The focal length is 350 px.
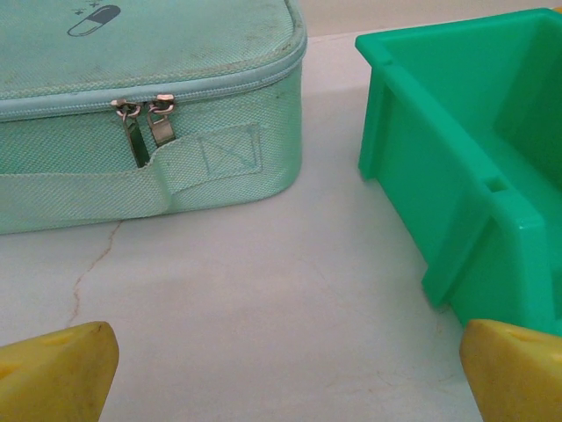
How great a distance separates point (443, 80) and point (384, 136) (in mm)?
62

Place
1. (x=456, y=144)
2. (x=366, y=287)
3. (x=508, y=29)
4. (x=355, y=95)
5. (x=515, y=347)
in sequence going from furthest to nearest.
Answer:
(x=355, y=95), (x=508, y=29), (x=366, y=287), (x=456, y=144), (x=515, y=347)

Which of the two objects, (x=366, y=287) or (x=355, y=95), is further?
(x=355, y=95)

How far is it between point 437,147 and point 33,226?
0.224m

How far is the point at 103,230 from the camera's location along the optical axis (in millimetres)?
210

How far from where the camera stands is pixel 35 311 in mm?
179

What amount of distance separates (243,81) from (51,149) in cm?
9.8

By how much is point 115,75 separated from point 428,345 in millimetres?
189

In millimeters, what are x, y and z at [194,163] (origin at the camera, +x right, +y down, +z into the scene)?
(-46, -25, 183)

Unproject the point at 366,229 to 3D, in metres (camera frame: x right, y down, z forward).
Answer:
(0.049, 0.011, 0.201)

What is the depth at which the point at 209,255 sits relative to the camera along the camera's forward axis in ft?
0.640

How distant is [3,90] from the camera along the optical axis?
6.08 inches

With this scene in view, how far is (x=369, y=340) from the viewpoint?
6.23 inches

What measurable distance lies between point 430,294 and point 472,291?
2.8 cm

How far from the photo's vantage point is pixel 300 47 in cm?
17.2

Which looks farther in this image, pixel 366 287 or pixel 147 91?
pixel 366 287

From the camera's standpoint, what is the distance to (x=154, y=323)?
0.170 metres

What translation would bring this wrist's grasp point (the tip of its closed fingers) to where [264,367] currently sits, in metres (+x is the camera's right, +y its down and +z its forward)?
(-0.009, 0.035, 0.060)

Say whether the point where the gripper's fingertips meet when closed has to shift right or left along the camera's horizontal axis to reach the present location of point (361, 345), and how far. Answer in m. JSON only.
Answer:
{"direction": "right", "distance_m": 0.035}

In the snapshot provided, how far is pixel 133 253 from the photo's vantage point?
0.654ft

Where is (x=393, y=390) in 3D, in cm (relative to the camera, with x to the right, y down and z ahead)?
(4.7, 7.6, 14.4)

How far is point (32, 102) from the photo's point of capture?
0.496ft

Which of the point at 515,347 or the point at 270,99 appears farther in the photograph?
the point at 270,99

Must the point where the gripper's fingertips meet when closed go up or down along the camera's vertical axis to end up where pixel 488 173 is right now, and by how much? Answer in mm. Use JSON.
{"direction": "up", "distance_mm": 47}

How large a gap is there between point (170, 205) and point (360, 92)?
19.4 centimetres

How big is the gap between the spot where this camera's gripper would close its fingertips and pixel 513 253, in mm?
74

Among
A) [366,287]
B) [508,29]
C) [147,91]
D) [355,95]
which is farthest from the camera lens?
[355,95]
